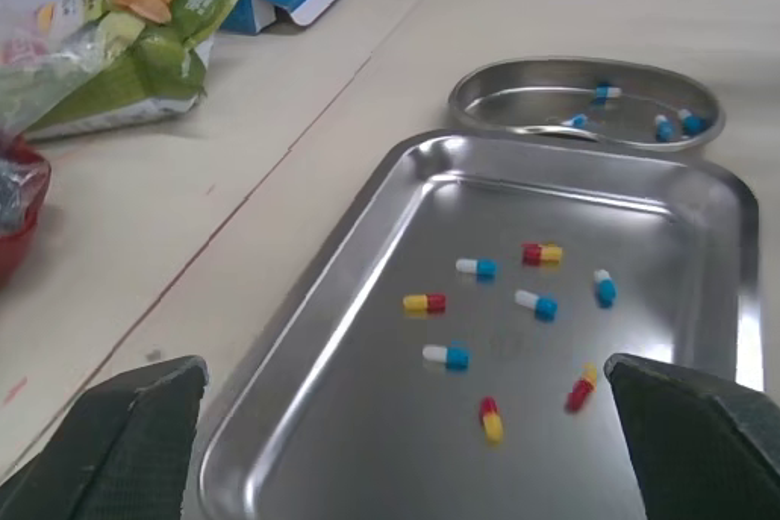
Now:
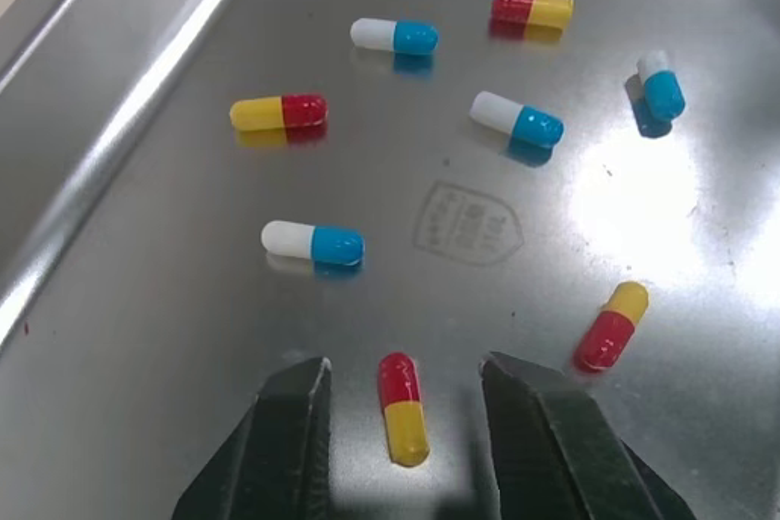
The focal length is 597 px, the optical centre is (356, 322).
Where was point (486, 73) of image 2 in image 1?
[521, 282]
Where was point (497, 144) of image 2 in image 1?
[529, 314]
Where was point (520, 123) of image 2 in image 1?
[538, 304]
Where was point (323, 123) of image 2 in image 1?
[444, 306]
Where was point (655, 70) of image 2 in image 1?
[603, 278]
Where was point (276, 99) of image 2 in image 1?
[423, 295]
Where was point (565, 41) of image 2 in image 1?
[560, 266]
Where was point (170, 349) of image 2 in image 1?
[386, 398]
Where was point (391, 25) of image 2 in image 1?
[475, 261]
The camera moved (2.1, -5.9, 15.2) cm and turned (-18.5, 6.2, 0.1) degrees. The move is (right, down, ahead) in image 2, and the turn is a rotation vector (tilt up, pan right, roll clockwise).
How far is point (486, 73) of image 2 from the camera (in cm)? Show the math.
Same point in image 1: (521, 282)
Lens distortion: small
With the camera's turn undone = (521, 282) rotated by (18.5, -6.2, -0.1) degrees = (462, 80)
Shift in x = 462 - 486 = -24 px
Pixels from centre = 462 - 356 = 106 px
Depth = (focal length · move right - pixels from centre · move ahead) / shift = (597 · 2.1 - 106 · 15.2) / (-24) = (1253.7 - 1611.2) / (-24) = -357.5 / (-24) = 14.9 cm
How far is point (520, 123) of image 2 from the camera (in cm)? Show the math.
Same point in image 1: (538, 304)
Lens distortion: small
With the camera's turn undone = (538, 304) rotated by (18.5, -6.2, -0.1) degrees = (478, 105)
Shift in x = 478 - 520 = -42 px
Pixels from centre = 478 - 356 = 122 px
Depth = (focal length · move right - pixels from centre · move ahead) / shift = (597 · 2.1 - 122 · 15.2) / (-42) = (1253.7 - 1854.4) / (-42) = -600.7 / (-42) = 14.3 cm
